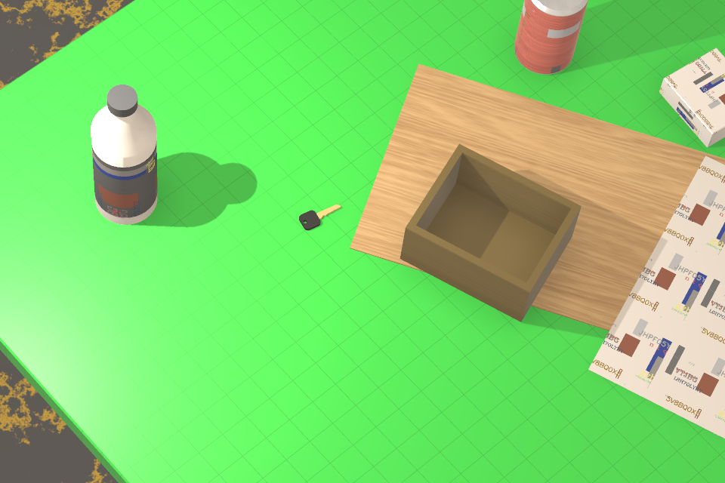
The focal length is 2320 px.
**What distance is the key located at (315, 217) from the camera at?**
approximately 2.45 meters

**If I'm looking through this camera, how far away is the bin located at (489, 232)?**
approximately 2.45 meters

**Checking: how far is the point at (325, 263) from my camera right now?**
approximately 2.43 meters

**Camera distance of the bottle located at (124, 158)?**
approximately 2.31 meters

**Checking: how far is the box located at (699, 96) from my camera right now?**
approximately 2.52 meters

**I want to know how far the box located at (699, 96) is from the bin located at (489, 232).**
approximately 0.28 meters

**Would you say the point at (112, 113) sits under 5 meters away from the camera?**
yes

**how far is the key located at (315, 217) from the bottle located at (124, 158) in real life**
approximately 0.24 meters

